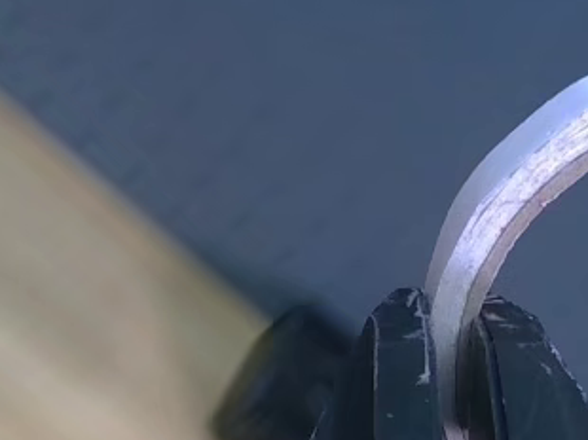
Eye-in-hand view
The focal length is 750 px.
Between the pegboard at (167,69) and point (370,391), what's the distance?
~23.9 centimetres.
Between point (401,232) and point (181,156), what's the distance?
~9.8 centimetres.
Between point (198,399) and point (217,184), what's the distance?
~9.0 centimetres.
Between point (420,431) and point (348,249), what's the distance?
~23.9 centimetres.
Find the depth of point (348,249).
~32.3 centimetres.
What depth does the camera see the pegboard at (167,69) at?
~30.9 centimetres.
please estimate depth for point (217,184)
~32.7 centimetres.
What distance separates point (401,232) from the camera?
~31.1 centimetres.
